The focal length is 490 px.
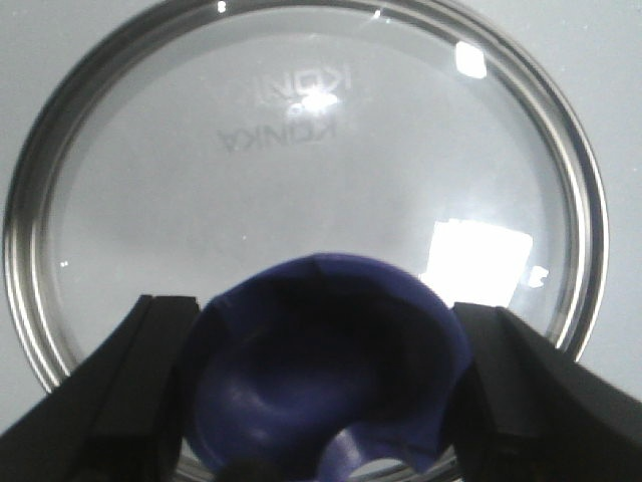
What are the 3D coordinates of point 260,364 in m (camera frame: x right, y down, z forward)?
(-0.011, 0.027, 0.091)

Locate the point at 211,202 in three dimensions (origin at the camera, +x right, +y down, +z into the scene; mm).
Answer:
(-35, -5, 154)

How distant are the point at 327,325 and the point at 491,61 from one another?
0.318 feet

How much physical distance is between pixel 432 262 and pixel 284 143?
6.2 centimetres

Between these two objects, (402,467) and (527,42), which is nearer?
(527,42)

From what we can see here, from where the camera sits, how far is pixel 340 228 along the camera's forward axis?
0.516 ft

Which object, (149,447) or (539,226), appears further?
(539,226)

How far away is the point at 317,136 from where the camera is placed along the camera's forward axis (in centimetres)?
14.9

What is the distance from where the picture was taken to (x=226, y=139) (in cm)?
14.8

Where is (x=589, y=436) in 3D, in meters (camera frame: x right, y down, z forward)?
(0.039, 0.032, 0.073)

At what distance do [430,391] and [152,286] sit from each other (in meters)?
0.102

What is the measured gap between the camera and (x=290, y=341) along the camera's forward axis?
0.302 feet

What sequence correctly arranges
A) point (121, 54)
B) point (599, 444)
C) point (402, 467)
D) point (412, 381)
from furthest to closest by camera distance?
1. point (402, 467)
2. point (121, 54)
3. point (412, 381)
4. point (599, 444)

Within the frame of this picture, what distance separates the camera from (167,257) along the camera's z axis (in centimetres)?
15.8

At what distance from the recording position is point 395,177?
15.3cm

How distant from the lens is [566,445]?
0.077 metres

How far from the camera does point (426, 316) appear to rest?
0.091 m

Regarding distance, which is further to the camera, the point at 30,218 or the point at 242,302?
the point at 30,218

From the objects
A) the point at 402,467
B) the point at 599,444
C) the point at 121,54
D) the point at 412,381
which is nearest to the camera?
the point at 599,444

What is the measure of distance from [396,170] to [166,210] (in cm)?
7.3

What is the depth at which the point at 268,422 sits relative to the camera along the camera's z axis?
0.294 ft

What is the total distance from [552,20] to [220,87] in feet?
0.318

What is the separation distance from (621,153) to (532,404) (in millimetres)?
104
